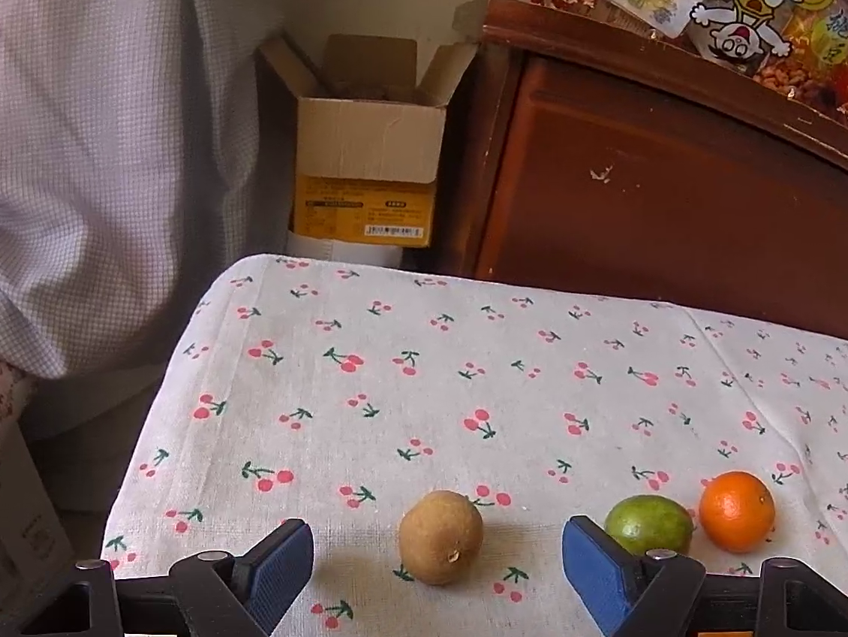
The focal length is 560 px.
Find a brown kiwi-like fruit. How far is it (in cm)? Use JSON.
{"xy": [443, 526], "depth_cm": 16.1}
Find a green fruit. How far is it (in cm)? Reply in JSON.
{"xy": [643, 523], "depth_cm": 17.5}
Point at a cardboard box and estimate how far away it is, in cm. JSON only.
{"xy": [368, 129], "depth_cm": 42.9}
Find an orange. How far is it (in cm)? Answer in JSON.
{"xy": [735, 502], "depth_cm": 19.2}
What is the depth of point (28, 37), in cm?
24.4
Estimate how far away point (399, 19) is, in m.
0.602
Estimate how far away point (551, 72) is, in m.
0.296
